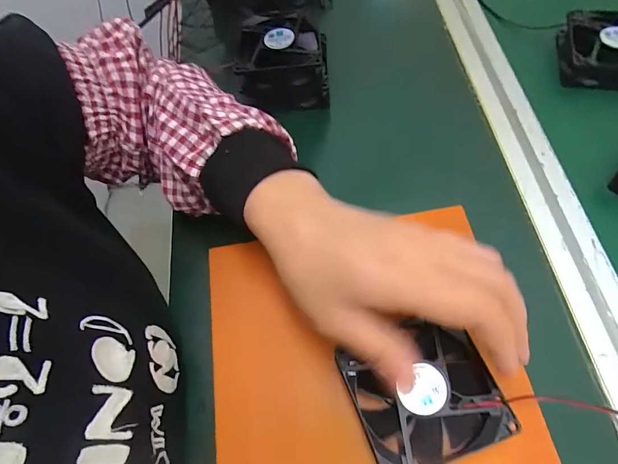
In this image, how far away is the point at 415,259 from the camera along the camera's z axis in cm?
18.4

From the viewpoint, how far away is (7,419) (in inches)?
6.34

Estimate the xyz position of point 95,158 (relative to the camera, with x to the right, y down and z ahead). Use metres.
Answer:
(-0.152, -0.052, 0.275)

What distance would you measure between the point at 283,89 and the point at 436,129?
351mm

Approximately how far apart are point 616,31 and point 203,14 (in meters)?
0.441

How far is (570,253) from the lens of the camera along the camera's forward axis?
0.299m

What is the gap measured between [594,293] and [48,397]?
349 mm

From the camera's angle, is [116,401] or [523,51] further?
[523,51]

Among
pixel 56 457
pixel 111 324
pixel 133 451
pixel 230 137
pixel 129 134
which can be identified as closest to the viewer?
pixel 56 457

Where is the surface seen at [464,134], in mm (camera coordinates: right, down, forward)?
(255, -157, 637)

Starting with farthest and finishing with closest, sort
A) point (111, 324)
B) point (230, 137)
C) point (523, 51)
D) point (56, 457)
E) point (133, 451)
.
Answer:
point (523, 51) → point (230, 137) → point (111, 324) → point (133, 451) → point (56, 457)

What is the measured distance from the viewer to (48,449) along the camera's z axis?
16.9cm

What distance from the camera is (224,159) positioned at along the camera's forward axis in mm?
253

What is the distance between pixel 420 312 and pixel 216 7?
1.500ft

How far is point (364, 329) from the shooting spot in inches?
7.71

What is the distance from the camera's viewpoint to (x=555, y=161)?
0.335 m

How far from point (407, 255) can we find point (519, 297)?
0.063 metres

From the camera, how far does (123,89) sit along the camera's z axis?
0.906ft

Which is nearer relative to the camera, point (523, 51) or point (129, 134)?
point (129, 134)

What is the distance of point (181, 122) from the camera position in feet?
0.875

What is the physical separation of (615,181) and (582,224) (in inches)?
2.15

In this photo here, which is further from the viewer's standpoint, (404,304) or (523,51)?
(523,51)

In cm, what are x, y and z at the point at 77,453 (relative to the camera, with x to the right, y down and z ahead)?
(-11.0, 10.5, 17.5)
